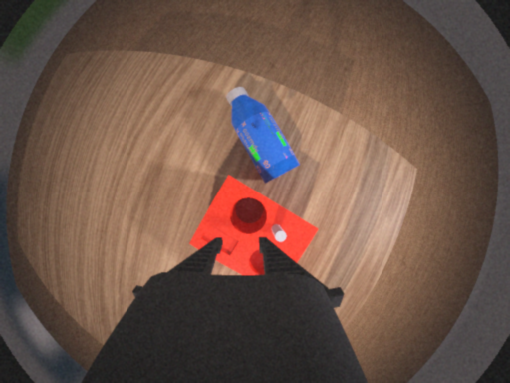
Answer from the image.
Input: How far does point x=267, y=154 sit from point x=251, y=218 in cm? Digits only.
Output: 10.2
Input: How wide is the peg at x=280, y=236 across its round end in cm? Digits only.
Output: 1.0
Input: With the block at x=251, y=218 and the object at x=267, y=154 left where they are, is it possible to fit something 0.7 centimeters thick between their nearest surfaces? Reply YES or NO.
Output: YES
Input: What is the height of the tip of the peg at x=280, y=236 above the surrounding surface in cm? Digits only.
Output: 3.4
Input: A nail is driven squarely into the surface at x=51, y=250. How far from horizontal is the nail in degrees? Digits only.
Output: 90
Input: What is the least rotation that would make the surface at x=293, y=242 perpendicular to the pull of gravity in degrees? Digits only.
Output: 0
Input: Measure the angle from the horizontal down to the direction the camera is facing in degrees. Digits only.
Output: 89
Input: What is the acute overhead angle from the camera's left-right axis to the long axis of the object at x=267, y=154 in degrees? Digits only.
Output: 61
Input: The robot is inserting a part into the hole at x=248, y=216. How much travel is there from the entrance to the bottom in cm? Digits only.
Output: 6.8
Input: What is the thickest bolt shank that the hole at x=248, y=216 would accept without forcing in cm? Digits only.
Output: 4.1
